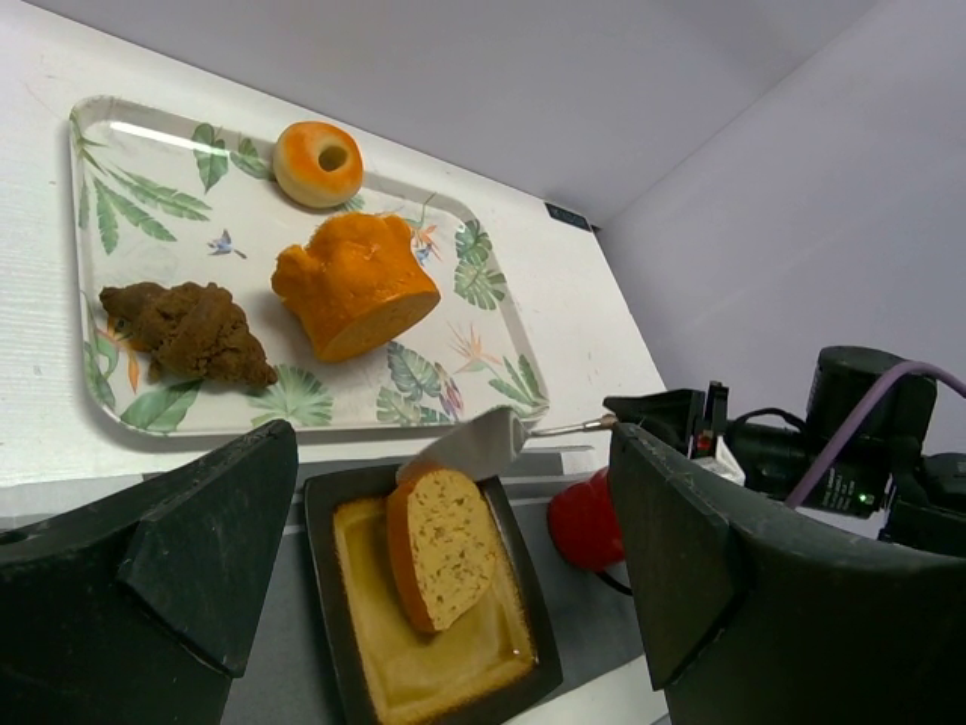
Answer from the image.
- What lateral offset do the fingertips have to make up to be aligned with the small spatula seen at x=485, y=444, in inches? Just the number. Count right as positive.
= 0.6
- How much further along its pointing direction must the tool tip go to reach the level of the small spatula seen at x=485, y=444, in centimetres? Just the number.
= 17.4
